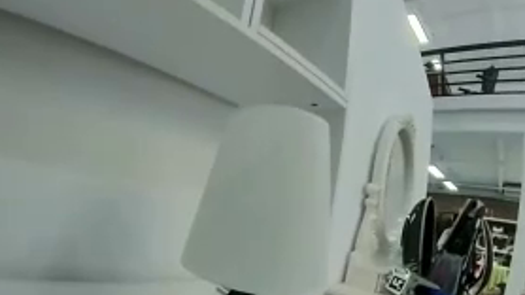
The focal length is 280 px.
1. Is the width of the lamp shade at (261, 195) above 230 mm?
no
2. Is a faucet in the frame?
no
